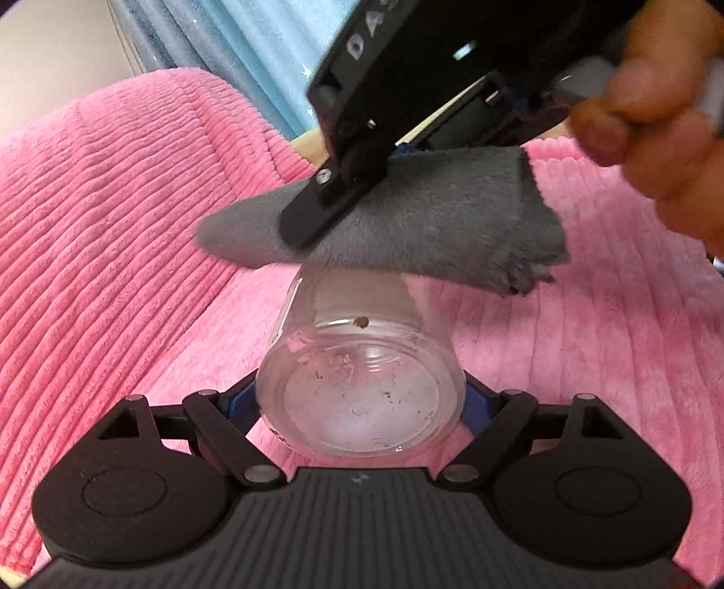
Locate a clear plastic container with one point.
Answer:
(359, 385)

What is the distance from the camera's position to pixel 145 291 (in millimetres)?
376

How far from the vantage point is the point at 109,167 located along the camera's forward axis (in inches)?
13.30

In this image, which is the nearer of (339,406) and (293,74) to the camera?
(339,406)

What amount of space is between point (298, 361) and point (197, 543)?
0.08m

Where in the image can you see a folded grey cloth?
[407, 222]

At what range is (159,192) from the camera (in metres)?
0.41

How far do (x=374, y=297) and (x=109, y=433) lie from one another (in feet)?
0.33

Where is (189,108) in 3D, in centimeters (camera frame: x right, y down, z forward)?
(-32.1, -35.4, 47.5)

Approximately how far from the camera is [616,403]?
12.3cm

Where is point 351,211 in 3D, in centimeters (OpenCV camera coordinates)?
(-0.7, -3.8, 13.4)

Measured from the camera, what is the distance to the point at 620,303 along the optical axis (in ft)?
0.53

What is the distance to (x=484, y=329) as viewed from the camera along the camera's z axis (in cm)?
20.9

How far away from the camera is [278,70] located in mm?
571

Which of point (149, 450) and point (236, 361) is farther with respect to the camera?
point (236, 361)

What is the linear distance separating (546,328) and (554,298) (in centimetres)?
2.6

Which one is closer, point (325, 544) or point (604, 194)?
point (325, 544)

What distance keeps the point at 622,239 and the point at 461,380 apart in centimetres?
18.6

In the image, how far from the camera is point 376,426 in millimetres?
120
